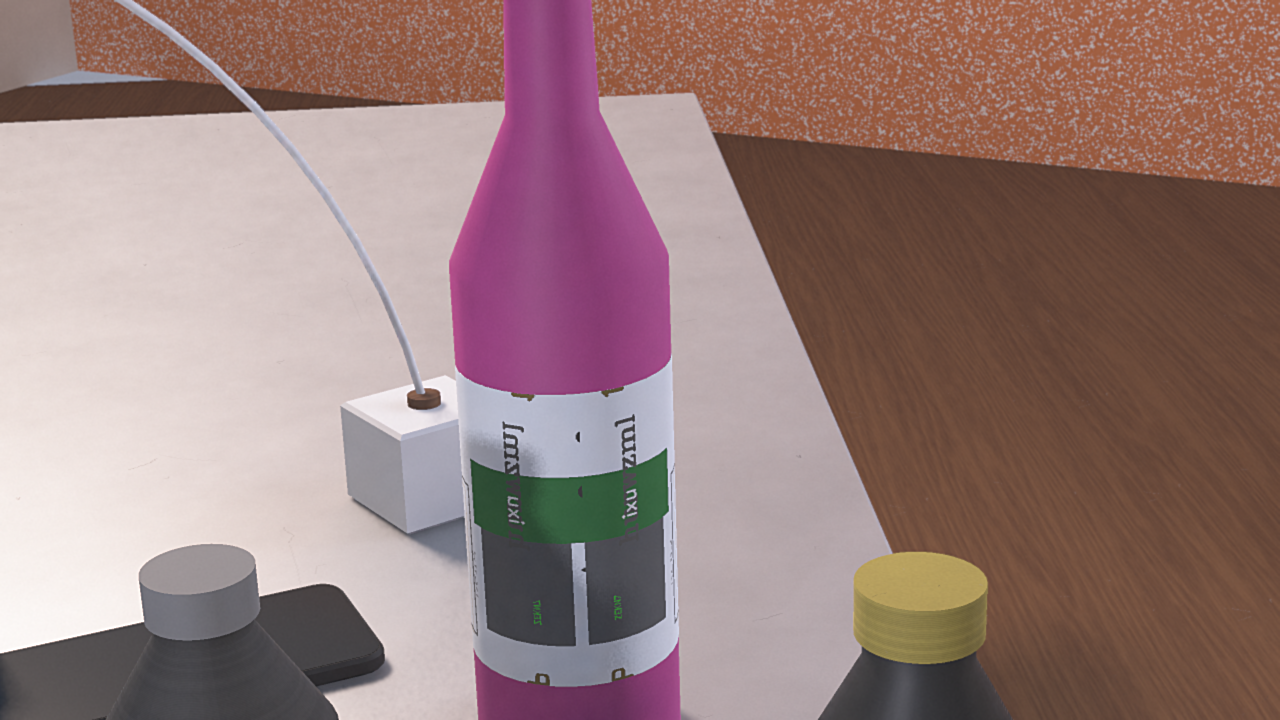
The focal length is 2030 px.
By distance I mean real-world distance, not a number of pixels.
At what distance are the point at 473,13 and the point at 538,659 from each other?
3738 mm

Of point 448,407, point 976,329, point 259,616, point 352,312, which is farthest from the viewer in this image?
point 976,329

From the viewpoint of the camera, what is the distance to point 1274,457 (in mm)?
2496

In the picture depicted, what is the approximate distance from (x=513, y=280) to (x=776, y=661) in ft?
0.74

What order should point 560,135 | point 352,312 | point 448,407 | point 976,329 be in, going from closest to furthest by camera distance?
point 560,135 → point 448,407 → point 352,312 → point 976,329

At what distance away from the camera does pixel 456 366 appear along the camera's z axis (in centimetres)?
70.3

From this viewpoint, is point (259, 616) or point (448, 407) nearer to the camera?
point (259, 616)

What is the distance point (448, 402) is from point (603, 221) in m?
0.30

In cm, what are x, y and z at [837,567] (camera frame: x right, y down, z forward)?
(8.6, 9.1, 88.7)

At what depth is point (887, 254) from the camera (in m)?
3.33

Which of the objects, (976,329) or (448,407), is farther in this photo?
(976,329)

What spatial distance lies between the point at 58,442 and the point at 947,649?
2.323ft

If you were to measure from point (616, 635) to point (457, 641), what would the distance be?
0.460ft

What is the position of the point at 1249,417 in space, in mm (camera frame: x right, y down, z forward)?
(788, 74, 2620)

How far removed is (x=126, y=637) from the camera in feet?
2.71

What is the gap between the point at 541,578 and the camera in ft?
2.30

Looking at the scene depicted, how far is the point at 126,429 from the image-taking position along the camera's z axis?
106.6 centimetres

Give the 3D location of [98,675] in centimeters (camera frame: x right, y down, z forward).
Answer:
(-21.3, 12.4, 79.7)

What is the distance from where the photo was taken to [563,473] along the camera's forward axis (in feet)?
2.25

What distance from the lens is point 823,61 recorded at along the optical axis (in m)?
3.99

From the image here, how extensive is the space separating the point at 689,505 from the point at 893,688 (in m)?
0.50

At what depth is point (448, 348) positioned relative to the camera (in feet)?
3.84

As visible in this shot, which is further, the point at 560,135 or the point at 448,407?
the point at 448,407
